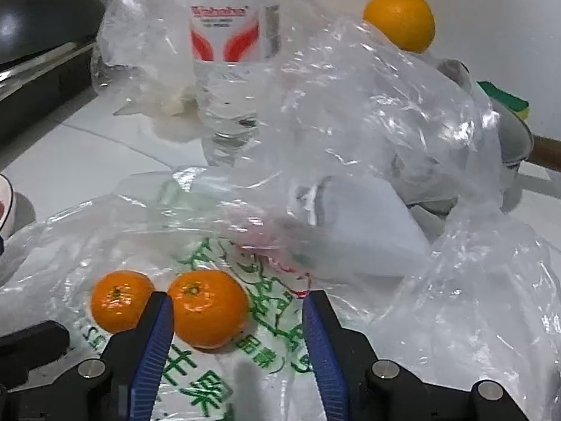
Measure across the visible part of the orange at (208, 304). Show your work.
True span ~ 4.2 cm
Edges: (203, 270), (216, 348)
Span in pixels = sqrt((216 - 203)**2 + (348 - 270)**2) = 79 px
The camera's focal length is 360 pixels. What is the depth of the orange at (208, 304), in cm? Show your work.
Distance from the camera = focal length * true span / span in pixels = 360 * 4.2 / 79 = 19.1 cm
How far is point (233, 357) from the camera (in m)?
0.188
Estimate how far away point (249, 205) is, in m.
0.180
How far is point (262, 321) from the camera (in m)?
0.198
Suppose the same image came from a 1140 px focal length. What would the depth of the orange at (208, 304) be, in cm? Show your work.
Distance from the camera = focal length * true span / span in pixels = 1140 * 4.2 / 79 = 60.6 cm
